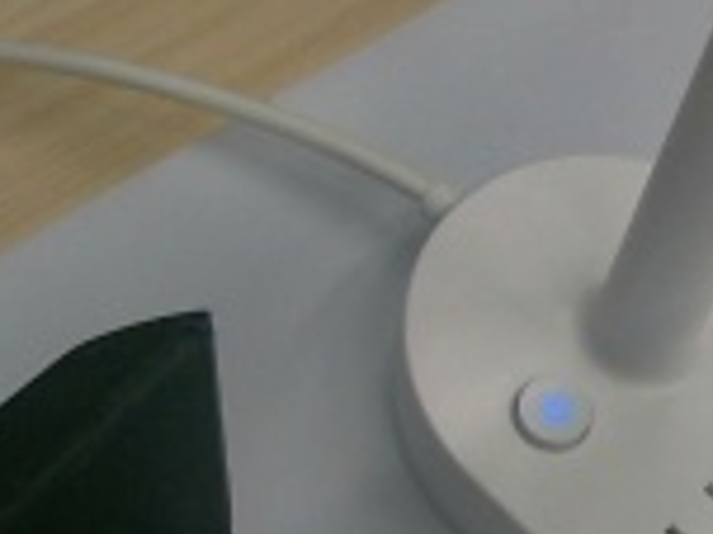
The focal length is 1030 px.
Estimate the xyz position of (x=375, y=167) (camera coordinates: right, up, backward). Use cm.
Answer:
(0.6, 2.4, -25.4)

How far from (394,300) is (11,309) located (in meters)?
0.085

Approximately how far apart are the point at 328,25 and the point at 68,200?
0.097m

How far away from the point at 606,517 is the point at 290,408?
0.256 ft

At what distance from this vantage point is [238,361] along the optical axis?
24.3 cm

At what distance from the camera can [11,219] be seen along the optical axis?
288 mm

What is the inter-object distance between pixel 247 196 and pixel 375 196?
0.032m

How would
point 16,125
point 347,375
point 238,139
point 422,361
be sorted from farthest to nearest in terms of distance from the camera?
point 16,125
point 238,139
point 347,375
point 422,361

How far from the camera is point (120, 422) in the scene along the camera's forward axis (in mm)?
80

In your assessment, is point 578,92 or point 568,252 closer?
point 568,252

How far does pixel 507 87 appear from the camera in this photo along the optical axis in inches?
11.53

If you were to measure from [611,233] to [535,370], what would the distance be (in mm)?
41

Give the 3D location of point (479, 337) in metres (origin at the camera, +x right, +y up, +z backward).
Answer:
(0.026, -0.015, -0.213)

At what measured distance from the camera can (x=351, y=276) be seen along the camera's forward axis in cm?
25.5

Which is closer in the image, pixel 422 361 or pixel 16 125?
pixel 422 361

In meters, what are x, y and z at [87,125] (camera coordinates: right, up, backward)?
(-0.072, 0.039, -0.305)

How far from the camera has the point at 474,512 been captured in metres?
0.206

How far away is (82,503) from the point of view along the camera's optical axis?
7.5 centimetres

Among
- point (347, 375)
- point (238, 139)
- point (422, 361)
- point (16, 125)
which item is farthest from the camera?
point (16, 125)

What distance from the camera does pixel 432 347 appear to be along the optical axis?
0.697ft

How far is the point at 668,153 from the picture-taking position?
6.40 inches

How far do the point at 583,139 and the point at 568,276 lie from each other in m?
0.076

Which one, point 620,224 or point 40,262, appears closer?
point 620,224
